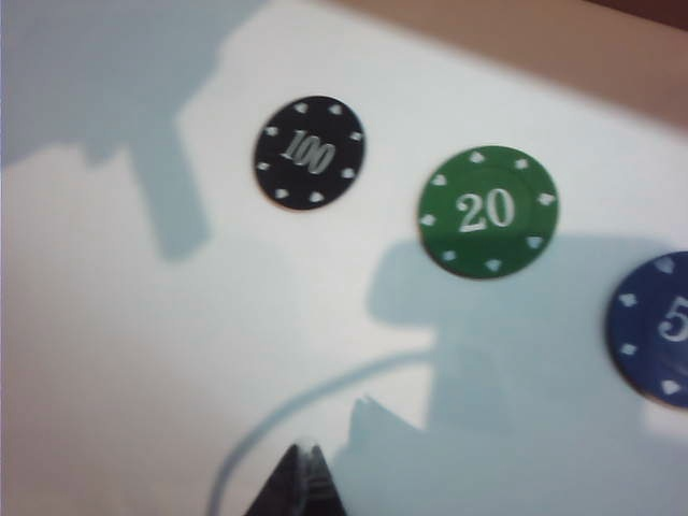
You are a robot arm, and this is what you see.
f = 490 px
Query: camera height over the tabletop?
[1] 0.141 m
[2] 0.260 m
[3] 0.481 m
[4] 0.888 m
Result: [1]
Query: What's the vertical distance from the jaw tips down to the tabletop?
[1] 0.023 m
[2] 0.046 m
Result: [2]
